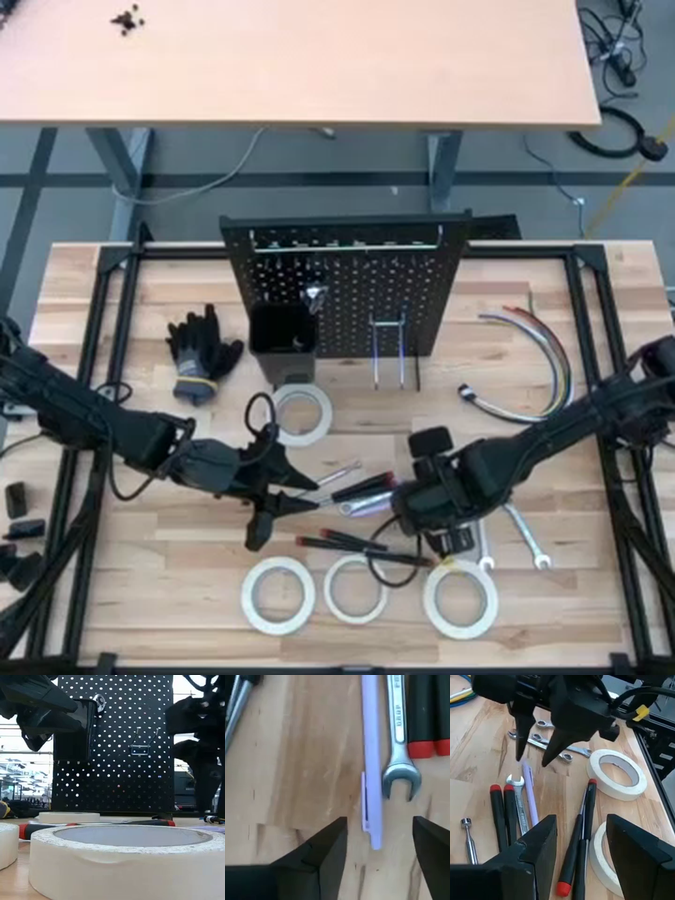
To touch the lilac pen @ (370,769), the robot must shift its gripper 0.005 metres left, 0.023 metres up and 0.026 metres forward.
To touch the silver open-end wrench @ (397,744), the robot must shift its gripper 0.011 metres right, 0.038 metres up and 0.029 metres forward.
